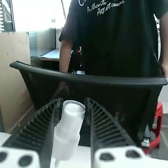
Point [8, 92] — depth?
The z-distance from the camera to point [8, 92] is 4.2ft.
Point [139, 99] — depth?
The z-distance from the camera to point [139, 99] is 1.6ft.
Point [30, 11] — depth?
The z-distance from the camera to point [30, 11] is 5.1ft.
Point [7, 94] — depth?
The z-distance from the camera to point [7, 94] is 4.1ft.
Point [15, 71] — depth?
The z-distance from the camera to point [15, 71] is 4.4ft.
Point [17, 28] — depth?
The z-distance from the camera to point [17, 28] is 4.5ft.
